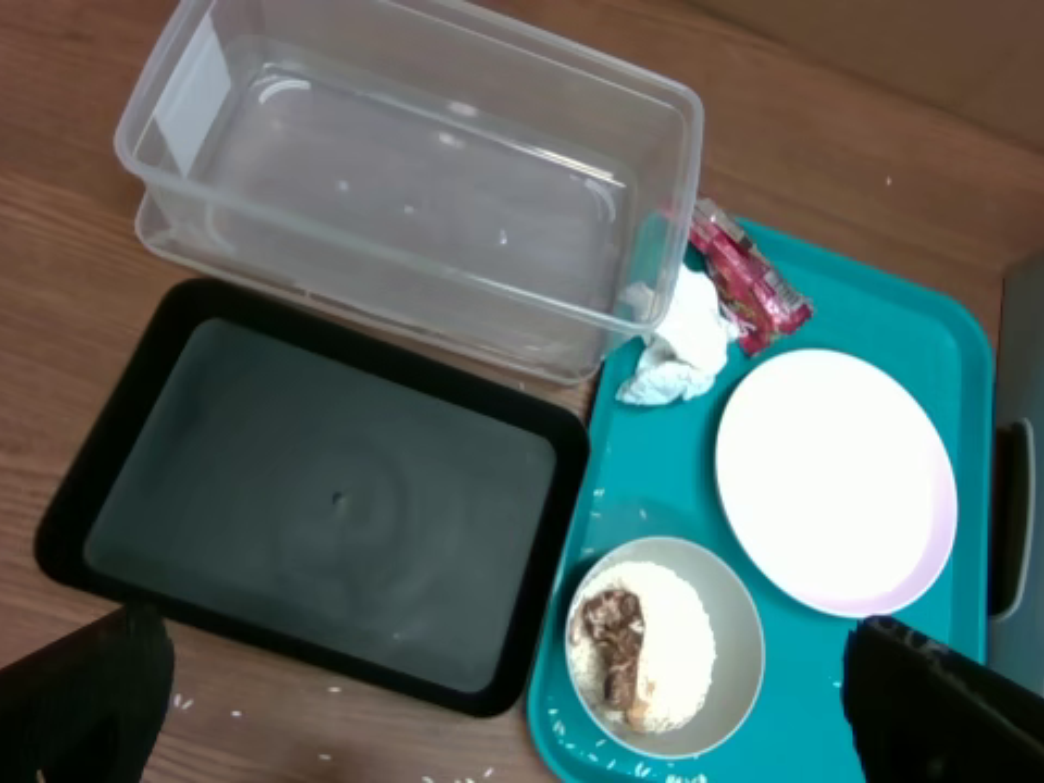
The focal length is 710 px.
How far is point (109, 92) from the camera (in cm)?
48.2
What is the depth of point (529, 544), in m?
0.447
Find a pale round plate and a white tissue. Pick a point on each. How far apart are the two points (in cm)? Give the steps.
Pale round plate: at (836, 470), depth ≈ 50.7 cm
White tissue: at (686, 346), depth ≈ 47.7 cm
Offset in the image plane ≈ 14.5 cm
Depth offset = 50.7 − 47.7 = 3.0 cm
Distance = √(offset in the image plane² + depth offset²) = √(14.5² + 3.0²) = 14.8 cm
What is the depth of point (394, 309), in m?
0.457
